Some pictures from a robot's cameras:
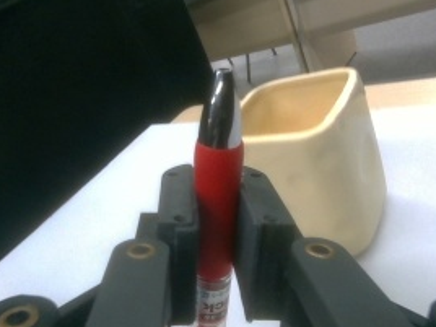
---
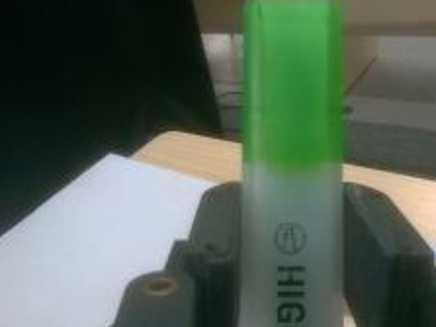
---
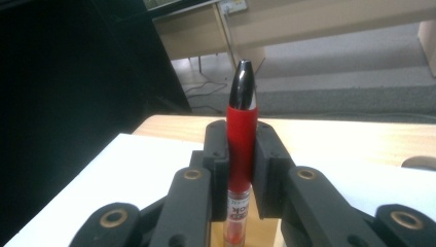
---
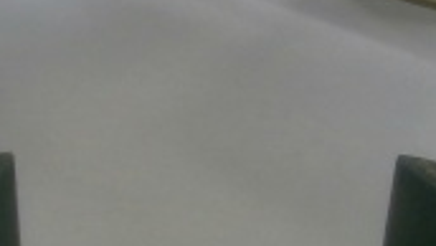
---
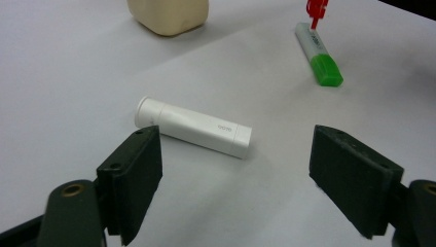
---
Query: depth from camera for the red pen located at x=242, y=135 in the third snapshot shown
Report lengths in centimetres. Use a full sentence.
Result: The camera sees the red pen located at x=242, y=135 in the third snapshot shown at a depth of 8.6 centimetres.
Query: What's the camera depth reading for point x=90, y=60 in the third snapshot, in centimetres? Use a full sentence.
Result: The photo places point x=90, y=60 in the third snapshot at a depth of 118.1 centimetres.
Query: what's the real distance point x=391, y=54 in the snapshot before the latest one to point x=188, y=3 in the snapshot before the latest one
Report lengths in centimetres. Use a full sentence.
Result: The distance separating point x=391, y=54 in the snapshot before the latest one and point x=188, y=3 in the snapshot before the latest one is roughly 10.3 centimetres.
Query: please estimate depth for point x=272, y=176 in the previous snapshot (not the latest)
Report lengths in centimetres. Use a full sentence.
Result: The camera's distance to point x=272, y=176 in the previous snapshot (not the latest) comes out to 20.3 centimetres.
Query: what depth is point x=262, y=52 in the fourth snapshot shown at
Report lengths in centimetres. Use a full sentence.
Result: Point x=262, y=52 in the fourth snapshot shown sits 25.6 centimetres from the camera.
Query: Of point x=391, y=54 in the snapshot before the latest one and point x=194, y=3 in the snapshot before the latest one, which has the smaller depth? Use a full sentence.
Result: Measured from the camera, the closer of point x=391, y=54 in the snapshot before the latest one and point x=194, y=3 in the snapshot before the latest one is point x=391, y=54 in the snapshot before the latest one.
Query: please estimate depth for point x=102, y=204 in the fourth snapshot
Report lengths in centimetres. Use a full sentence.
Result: In camera coordinates, point x=102, y=204 in the fourth snapshot has a depth of 19.6 centimetres.
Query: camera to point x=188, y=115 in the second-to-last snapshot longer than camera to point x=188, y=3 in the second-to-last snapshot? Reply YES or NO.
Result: NO.
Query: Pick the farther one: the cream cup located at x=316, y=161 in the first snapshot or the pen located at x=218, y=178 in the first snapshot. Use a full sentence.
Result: Between the pen located at x=218, y=178 in the first snapshot and the cream cup located at x=316, y=161 in the first snapshot, the one that lies farther from the camera is the cream cup.
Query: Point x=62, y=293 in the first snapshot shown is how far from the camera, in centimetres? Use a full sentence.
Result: Point x=62, y=293 in the first snapshot shown appears at a camera distance of 35.4 centimetres.
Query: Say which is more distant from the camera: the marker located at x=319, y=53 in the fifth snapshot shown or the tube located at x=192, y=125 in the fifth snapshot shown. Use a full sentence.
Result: Of the marker located at x=319, y=53 in the fifth snapshot shown and the tube located at x=192, y=125 in the fifth snapshot shown, the one farther from the camera is the marker.
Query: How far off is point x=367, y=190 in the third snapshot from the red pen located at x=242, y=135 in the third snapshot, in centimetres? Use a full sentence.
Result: The distance of the red pen located at x=242, y=135 in the third snapshot from point x=367, y=190 in the third snapshot is about 23.1 centimetres.
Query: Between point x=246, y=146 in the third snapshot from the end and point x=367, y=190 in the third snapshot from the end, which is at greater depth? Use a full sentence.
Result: From the camera's viewpoint, the farther of point x=246, y=146 in the third snapshot from the end and point x=367, y=190 in the third snapshot from the end is point x=367, y=190 in the third snapshot from the end.
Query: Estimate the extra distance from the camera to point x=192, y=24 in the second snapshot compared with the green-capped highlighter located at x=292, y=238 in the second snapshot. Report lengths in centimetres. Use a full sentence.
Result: Point x=192, y=24 in the second snapshot is farther from the camera than the green-capped highlighter located at x=292, y=238 in the second snapshot by 121.0 centimetres.
